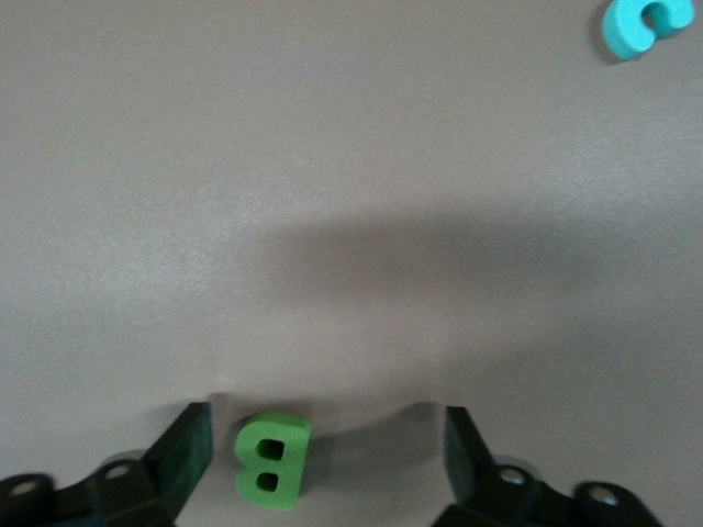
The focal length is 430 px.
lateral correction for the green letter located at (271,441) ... left
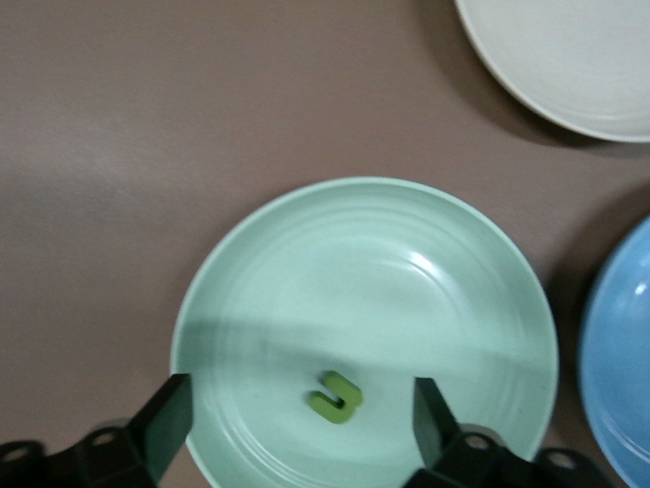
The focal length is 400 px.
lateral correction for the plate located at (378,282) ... right
